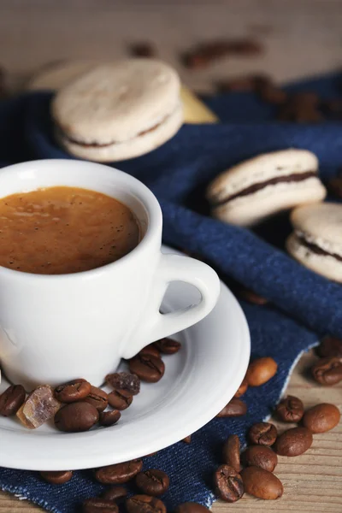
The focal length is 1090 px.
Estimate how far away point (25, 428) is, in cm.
27.9
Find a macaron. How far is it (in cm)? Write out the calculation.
Pixel: (118, 109)
Endpoints: (56, 130), (179, 89)
Size in the image = √((179 − 56)² + (130 − 89)²) = 130 px
Real size ≈ 4.3 cm
Depth = focal length × real size ÷ size in the image = 1090 × 4.3 ÷ 130 = 36.1 cm
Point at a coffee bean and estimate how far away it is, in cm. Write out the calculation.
Pixel: (119, 473)
Endpoints: (96, 479), (142, 466)
Size in the image = √((142 − 96)² + (479 − 466)²) = 48 px
Real size ≈ 1.2 cm
Depth = focal length × real size ÷ size in the image = 1090 × 1.2 ÷ 48 = 27.2 cm
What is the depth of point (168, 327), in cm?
29.6
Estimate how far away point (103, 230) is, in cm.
28.9
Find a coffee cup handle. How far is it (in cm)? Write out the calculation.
Pixel: (180, 315)
Endpoints: (129, 357), (204, 263)
Size in the image = √((204 − 129)² + (357 − 263)²) = 120 px
Real size ≈ 3.2 cm
Depth = focal length × real size ÷ size in the image = 1090 × 3.2 ÷ 120 = 29.1 cm
